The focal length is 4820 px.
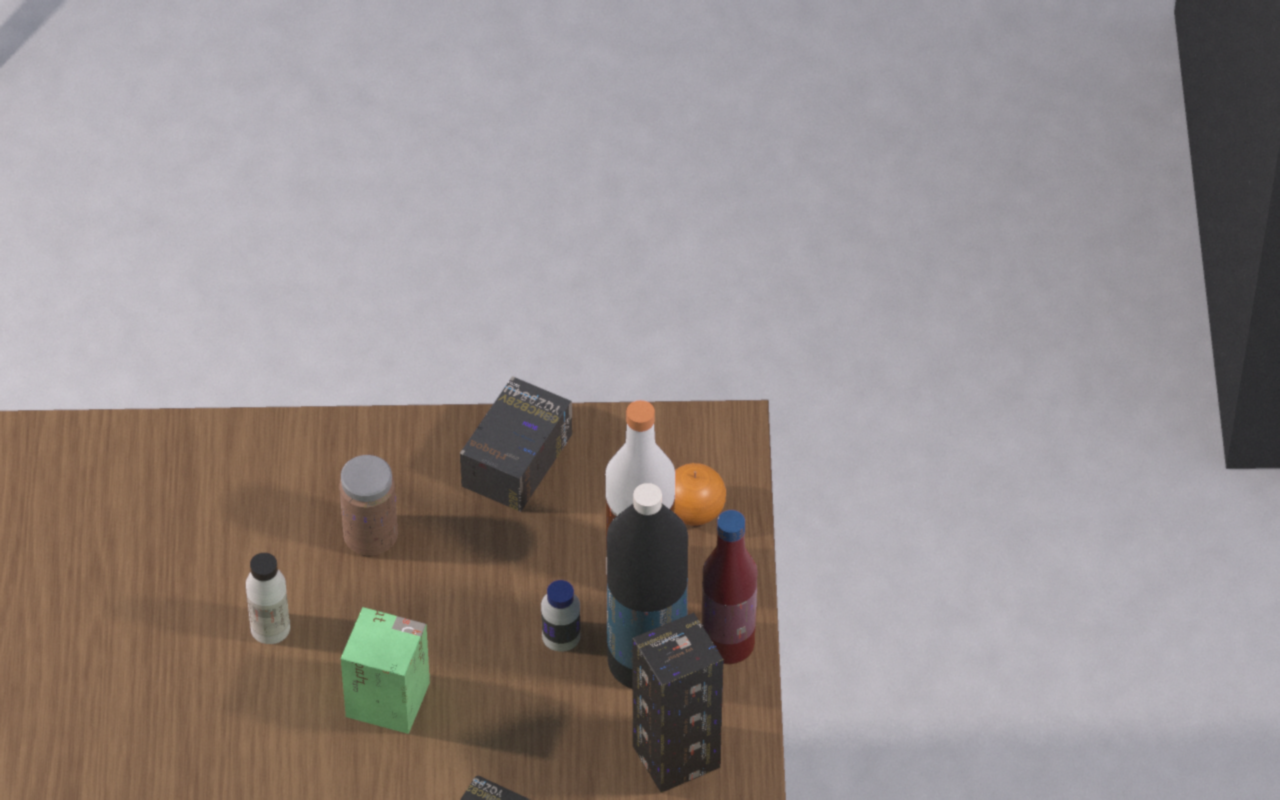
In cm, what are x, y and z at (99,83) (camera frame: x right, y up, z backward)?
(-77.7, 45.5, -692.7)

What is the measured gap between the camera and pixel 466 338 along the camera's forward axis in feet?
21.811

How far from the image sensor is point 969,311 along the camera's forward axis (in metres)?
6.677

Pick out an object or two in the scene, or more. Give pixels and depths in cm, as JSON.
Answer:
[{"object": "jar", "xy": [368, 505], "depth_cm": 536.4}]

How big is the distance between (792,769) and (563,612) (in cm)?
98.3

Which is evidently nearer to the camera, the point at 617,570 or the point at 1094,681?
the point at 617,570

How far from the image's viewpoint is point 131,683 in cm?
534.1

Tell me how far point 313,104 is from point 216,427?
4.672 feet

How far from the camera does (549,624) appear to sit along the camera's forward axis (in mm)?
5331

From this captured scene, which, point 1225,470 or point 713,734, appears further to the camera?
point 1225,470

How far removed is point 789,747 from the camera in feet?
20.487

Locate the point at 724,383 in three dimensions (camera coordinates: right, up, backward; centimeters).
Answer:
(11.6, 2.3, -660.1)

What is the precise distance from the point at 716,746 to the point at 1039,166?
181.5cm

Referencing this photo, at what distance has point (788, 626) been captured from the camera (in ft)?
20.862

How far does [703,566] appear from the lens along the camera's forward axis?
207.32 inches

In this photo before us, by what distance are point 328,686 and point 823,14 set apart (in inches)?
78.06

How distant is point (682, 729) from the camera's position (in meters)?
5.173

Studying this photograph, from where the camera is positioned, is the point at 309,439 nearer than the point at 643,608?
No
